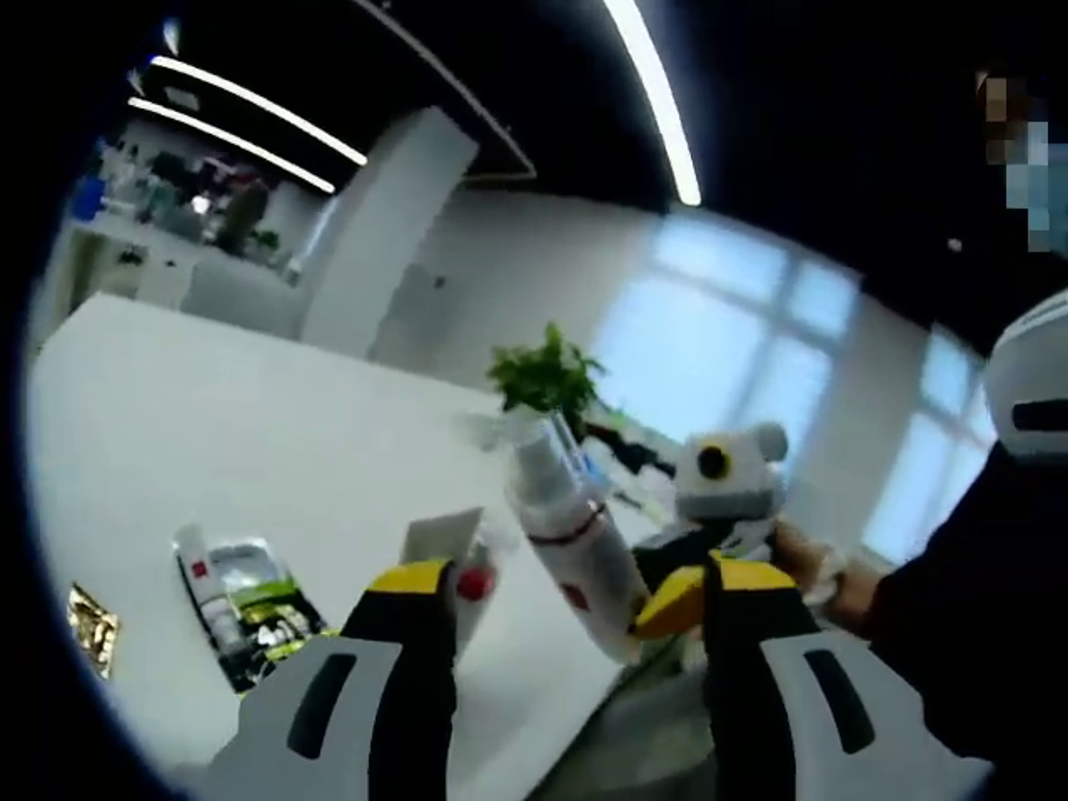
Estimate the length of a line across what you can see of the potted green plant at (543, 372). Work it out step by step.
True size ≈ 34.4 cm
Opposite edges: (494, 353), (594, 392)
Apparent size = √((594 − 494)² + (392 − 353)²) = 107 px
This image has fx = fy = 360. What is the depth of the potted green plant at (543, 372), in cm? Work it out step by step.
Distance from the camera = focal length × true size ÷ apparent size = 360 × 34.4 ÷ 107 = 115.7 cm
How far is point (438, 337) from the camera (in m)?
2.978
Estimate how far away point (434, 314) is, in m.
3.012
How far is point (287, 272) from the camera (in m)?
2.669
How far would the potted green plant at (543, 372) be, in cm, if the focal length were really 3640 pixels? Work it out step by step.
Distance from the camera = focal length × true size ÷ apparent size = 3640 × 34.4 ÷ 107 = 1170.2 cm
